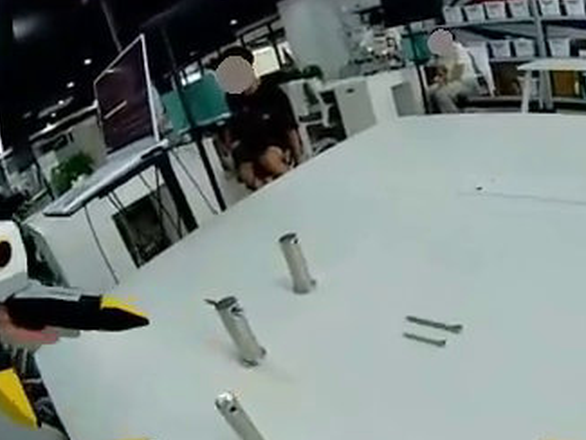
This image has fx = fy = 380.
- I want to know how far pixel column 476, row 53 is from the camera.
A) 6.38 m
B) 4.25 m
- B
- I want to know how far pixel column 56, row 114 is from the camera.
A) 4.76 m
B) 9.41 m
- A
- I want to know how far pixel column 258, row 91 is from the camera.
A) 1.36 m
B) 0.78 m
C) 2.36 m
- C
- I want to know how far pixel column 242, row 143 is from the camera.
A) 4.42 m
B) 8.19 m
C) 2.38 m
D) 15.18 m
- C
- I want to know how far pixel column 567, row 374 is from the camera.
A) 0.20 m
B) 0.43 m
- A
- I want to know how far pixel column 440, row 284 is from the camera.
A) 0.34 m
B) 0.52 m
- A
